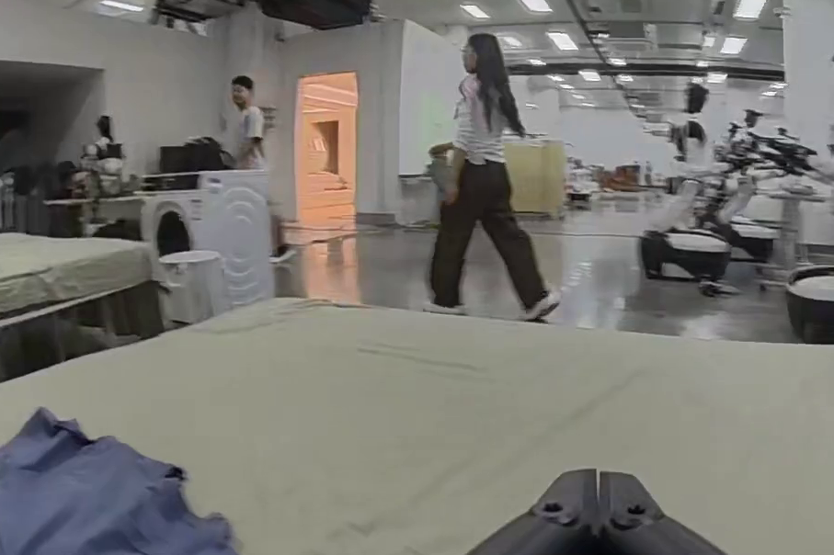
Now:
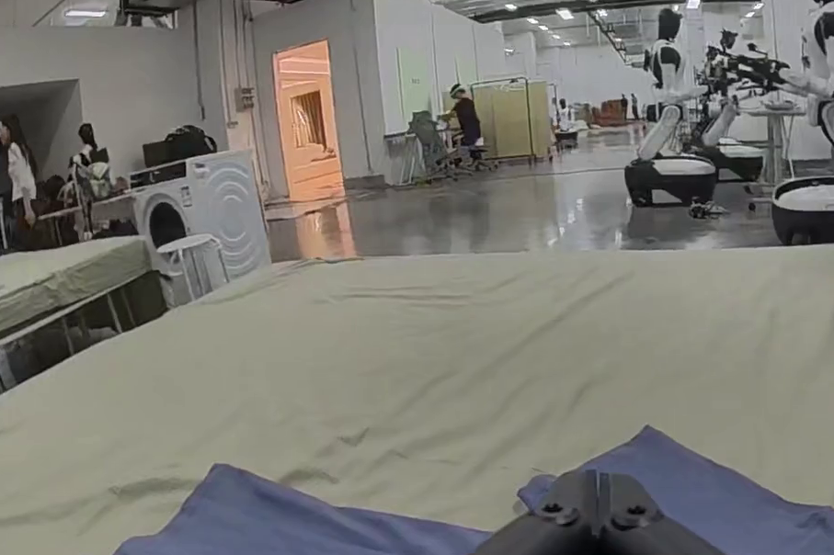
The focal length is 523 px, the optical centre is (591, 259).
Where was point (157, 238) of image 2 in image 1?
[161, 247]
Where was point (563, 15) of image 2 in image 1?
[587, 76]
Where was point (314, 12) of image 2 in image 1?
[345, 42]
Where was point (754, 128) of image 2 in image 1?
[769, 209]
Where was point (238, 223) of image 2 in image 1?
[246, 246]
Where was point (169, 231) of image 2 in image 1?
[174, 241]
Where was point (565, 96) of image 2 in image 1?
[580, 157]
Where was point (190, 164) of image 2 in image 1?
[204, 177]
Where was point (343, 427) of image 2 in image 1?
[351, 510]
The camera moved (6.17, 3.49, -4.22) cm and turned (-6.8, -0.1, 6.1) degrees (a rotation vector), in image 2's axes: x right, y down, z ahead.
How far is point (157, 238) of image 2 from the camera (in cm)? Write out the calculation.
In image 1: (161, 247)
Lens distortion: too large to triangulate
Depth by eye ~ 232.5 cm
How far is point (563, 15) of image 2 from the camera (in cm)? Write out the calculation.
In image 1: (587, 76)
Lens distortion: too large to triangulate
Depth by eye ~ 788.2 cm
